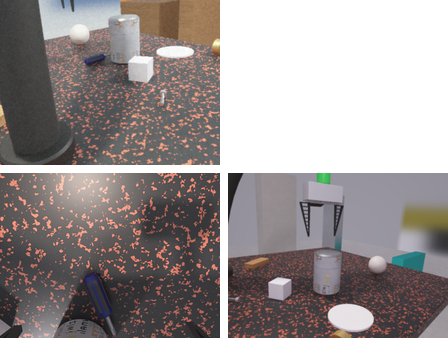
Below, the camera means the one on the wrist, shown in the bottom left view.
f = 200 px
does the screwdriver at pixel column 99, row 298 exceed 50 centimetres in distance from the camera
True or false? False.
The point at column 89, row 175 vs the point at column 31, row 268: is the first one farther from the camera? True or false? False.
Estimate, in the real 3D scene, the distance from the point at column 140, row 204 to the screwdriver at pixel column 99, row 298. 11.9 centimetres.
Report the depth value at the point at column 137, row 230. 23.4 centimetres.
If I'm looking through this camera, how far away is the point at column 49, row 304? 26.7 centimetres.
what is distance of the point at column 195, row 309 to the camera 26.1 centimetres.
